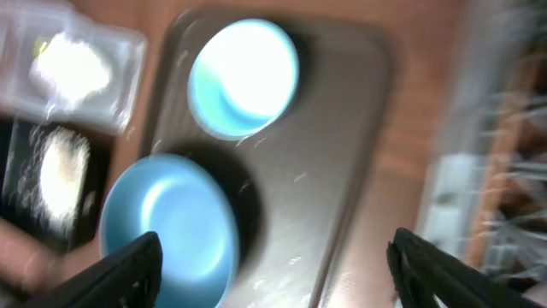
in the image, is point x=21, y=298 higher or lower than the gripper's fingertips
Lower.

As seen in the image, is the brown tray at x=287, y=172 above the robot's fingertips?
Yes.

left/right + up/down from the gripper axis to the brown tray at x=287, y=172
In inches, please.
0.7 in to the right, 3.4 in down.

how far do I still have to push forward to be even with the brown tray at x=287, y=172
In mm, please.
Approximately 216 mm.

